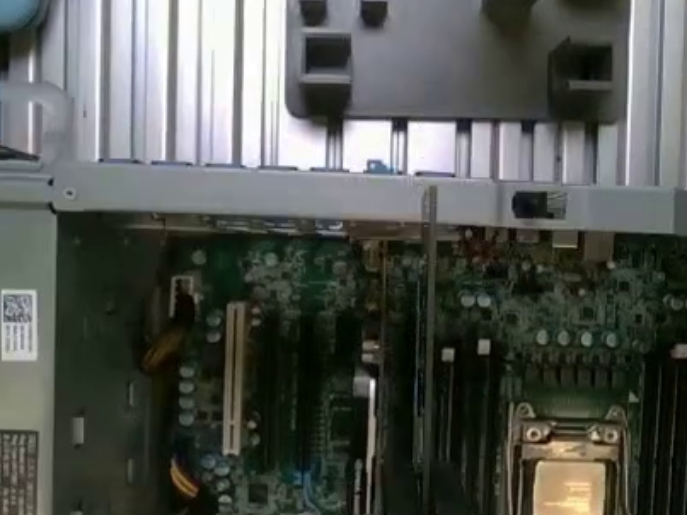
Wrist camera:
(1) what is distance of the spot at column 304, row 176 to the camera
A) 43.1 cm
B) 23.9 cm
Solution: B) 23.9 cm
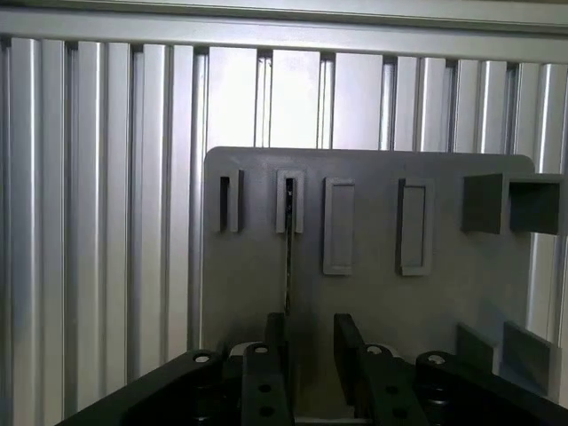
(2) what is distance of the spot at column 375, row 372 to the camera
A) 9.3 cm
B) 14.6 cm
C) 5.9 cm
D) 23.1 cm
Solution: A) 9.3 cm
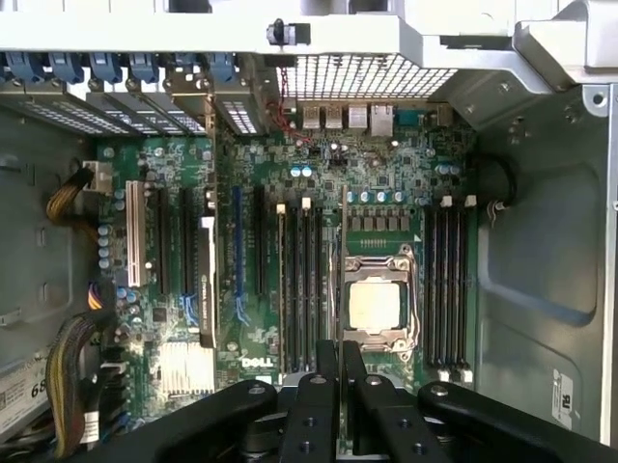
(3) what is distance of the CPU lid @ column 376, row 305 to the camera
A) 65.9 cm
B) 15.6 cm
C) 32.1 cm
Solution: C) 32.1 cm
